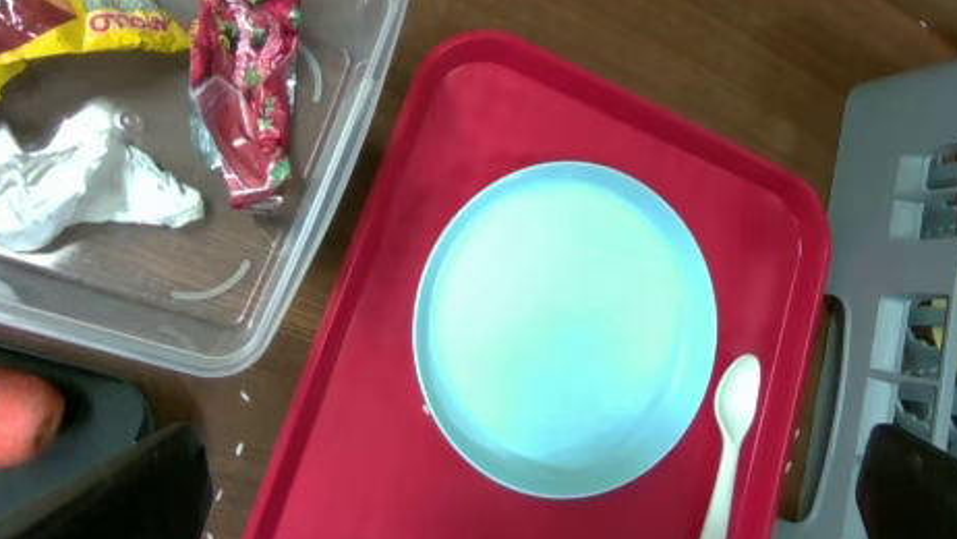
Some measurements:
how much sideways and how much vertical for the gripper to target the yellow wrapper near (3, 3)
Left by 21.5 centimetres, up by 3.3 centimetres.
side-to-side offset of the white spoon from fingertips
Right by 12.6 centimetres.
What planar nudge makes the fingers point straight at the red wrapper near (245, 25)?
Left by 14.4 centimetres, up by 1.4 centimetres.
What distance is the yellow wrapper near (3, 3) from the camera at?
26.7 centimetres.
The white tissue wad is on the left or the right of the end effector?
Left.
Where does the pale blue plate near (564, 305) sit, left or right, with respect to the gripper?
Right.
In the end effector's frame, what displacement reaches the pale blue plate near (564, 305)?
Right by 1.5 centimetres, down by 14.5 centimetres, forward by 26.1 centimetres.
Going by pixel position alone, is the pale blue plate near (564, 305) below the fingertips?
No.
